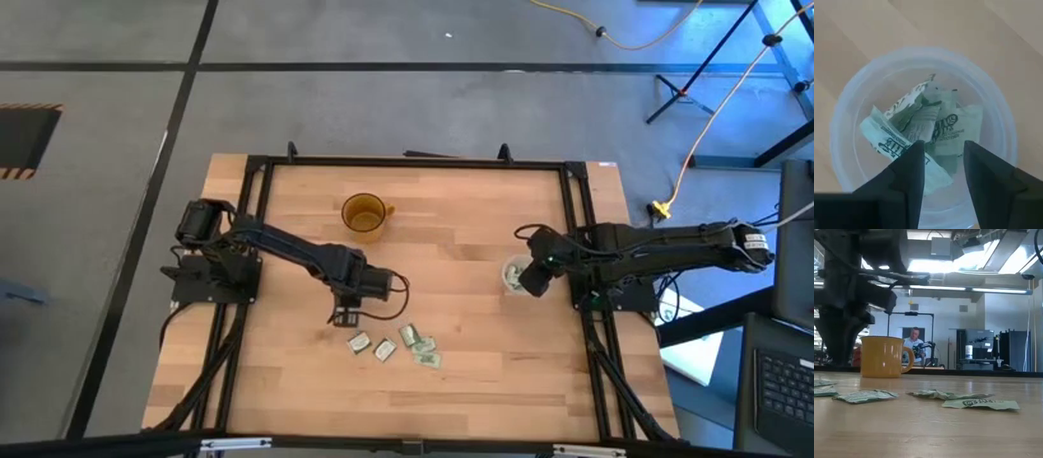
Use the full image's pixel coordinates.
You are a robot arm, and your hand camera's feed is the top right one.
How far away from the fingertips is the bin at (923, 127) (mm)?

21 millimeters

